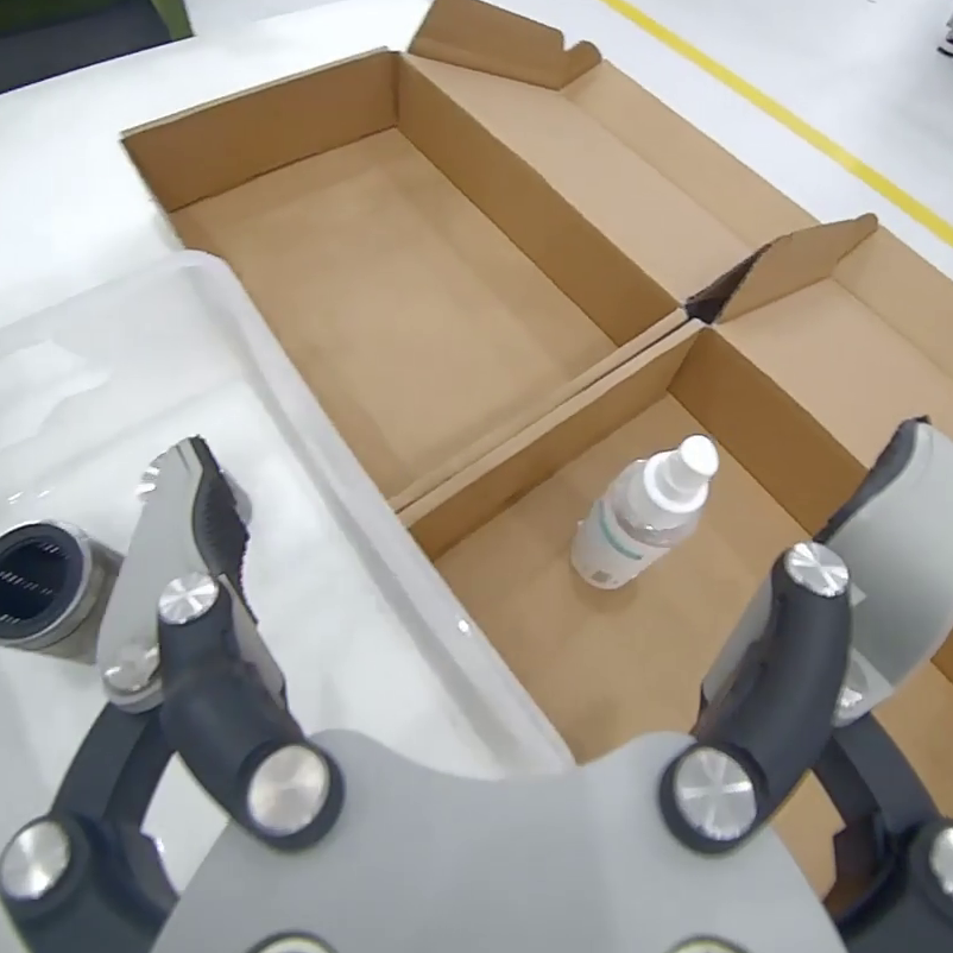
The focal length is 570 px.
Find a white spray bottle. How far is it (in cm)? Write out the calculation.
Pixel: (642, 511)
Endpoints: (616, 475), (678, 545)
Size in the image = sqrt((678 - 616)**2 + (545 - 475)**2) = 94 px
True size ~ 3.9 cm
Distance = focal length * true size / size in the image = 570 * 3.9 / 94 = 23.6 cm
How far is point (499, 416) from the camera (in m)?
0.356
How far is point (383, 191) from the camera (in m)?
0.445
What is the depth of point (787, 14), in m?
2.067
